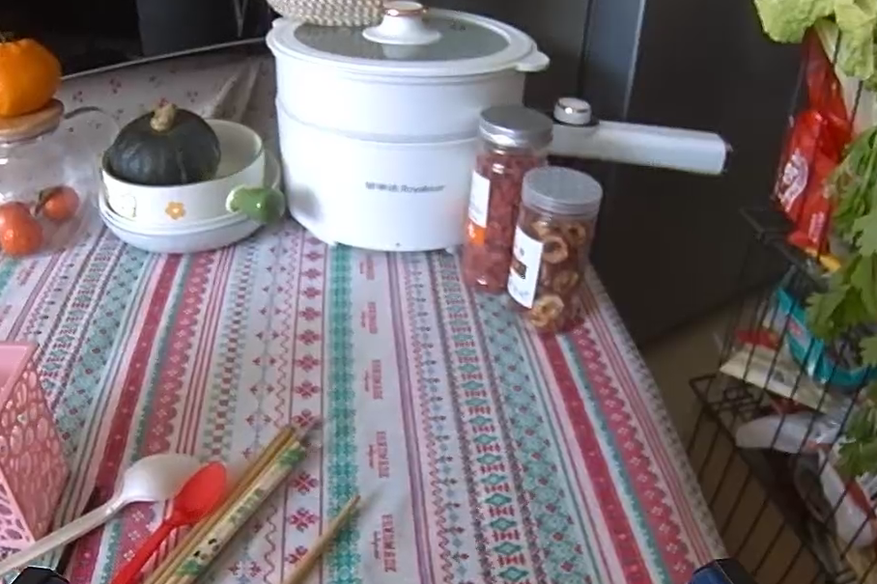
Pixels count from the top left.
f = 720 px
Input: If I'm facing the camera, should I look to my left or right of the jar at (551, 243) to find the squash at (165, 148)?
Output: right
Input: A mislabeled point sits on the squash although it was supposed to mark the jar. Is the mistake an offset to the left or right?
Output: left
